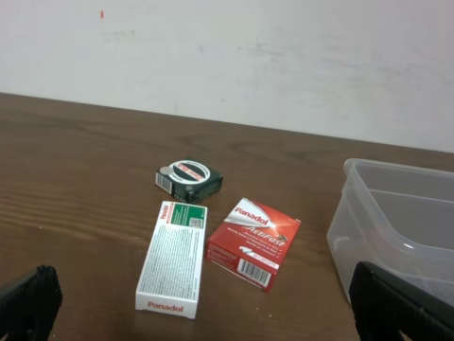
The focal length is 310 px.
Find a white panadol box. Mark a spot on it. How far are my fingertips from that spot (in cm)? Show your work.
Where the fingertips would meet: pixel (195, 280), depth ≈ 9.5 cm
White panadol box: pixel (175, 256), depth ≈ 27.9 cm
Ahead = object depth - fingertip depth = 27.9 - 9.5 = 18.4 cm
Right of the fingertips ≈ -2.0 cm
Down from the fingertips ≈ 4.3 cm
Distance = sqrt(ahead^2 + right^2 + down^2) = sqrt(18.4^2 + (-2.0)^2 + 4.3^2) = 19.0 cm
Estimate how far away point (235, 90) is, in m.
0.573
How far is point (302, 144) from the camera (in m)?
0.564
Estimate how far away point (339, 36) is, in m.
0.514
